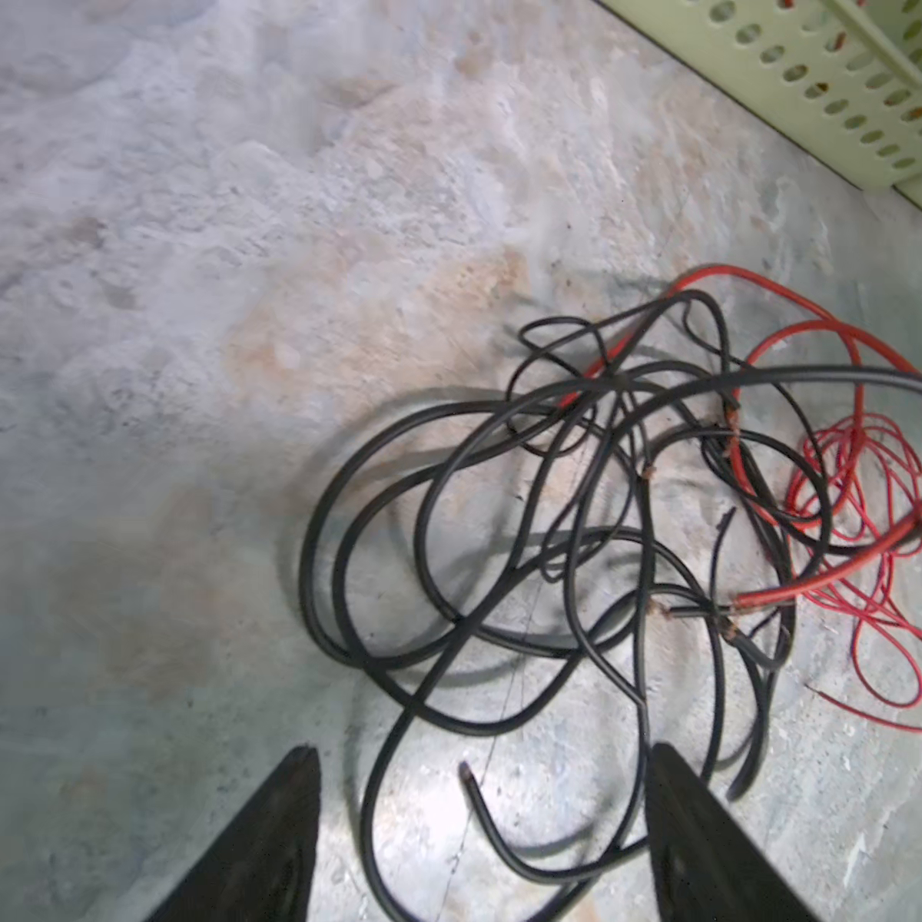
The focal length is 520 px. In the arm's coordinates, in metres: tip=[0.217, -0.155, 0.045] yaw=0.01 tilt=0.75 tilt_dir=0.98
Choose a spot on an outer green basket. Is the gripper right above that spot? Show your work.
Outer green basket: pixel (877, 81)
Going straight down, the gripper lands at: (411, 723)
Error right in the image ~ 0.181 m
Error up in the image ~ 0.209 m
Image right, in the arm's axes = (cos(yaw), sin(yaw)) = (cos(0.01), sin(0.01)) = (1.000, 0.010)
Image up, in the arm's axes = (-sin(yaw), cos(yaw)) = (-0.010, 1.000)
Move = error right * image right + error up * image up = 0.181 * (1.000, 0.010) + 0.209 * (-0.010, 1.000) = (0.179, 0.211) m
New position = tip + move = (0.217, -0.155) + (0.179, 0.211) = (0.396, 0.056) m
Length of the move = sqrt(0.179**2 + 0.211**2) = 0.277 m
Lined up (within 0.02 m)? 0.277 >= 0.02, so no
